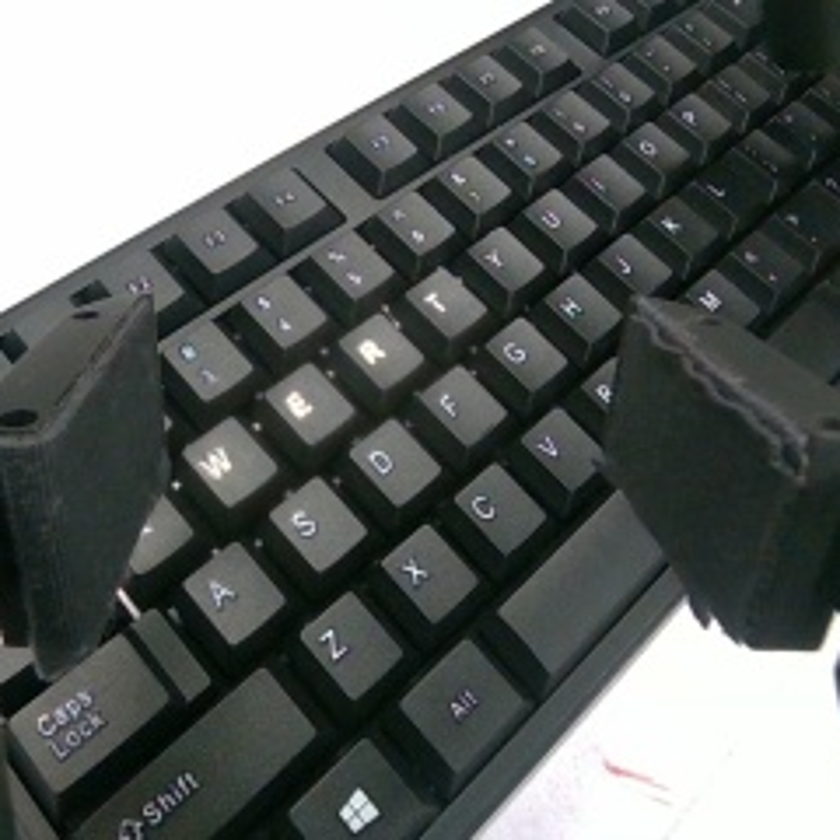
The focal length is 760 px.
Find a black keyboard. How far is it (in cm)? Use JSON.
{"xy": [400, 586], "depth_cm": 13.2}
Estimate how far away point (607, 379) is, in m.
0.156
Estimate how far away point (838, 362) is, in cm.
16.7
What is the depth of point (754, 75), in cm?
20.3
